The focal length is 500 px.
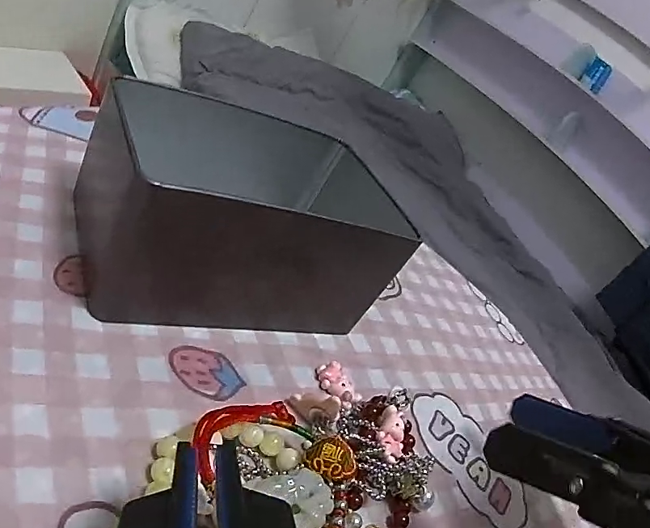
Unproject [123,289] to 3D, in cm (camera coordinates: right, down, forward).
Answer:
(-7.4, 0.8, 17.5)

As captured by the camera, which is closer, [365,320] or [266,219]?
[266,219]

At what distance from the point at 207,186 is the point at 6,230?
115 mm

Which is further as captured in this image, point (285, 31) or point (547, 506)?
point (285, 31)

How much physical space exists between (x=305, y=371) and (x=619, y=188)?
1.544 metres

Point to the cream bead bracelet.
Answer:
(170,471)

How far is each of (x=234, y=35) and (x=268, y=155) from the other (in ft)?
3.544

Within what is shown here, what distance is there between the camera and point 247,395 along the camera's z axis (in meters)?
0.195

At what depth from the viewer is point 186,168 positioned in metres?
0.257

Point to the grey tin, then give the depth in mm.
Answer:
[242,237], 182 mm

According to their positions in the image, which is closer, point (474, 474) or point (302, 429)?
point (302, 429)

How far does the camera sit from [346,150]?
0.289 meters

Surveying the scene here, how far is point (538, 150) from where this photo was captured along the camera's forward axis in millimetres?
1619

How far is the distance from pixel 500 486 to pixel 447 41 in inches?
75.50

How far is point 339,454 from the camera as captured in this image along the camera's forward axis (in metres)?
0.170

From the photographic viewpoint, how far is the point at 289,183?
0.296m

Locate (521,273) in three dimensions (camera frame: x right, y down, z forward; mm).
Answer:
(498, 11, 1198)

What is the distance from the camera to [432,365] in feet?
0.964

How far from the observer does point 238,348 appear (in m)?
0.213
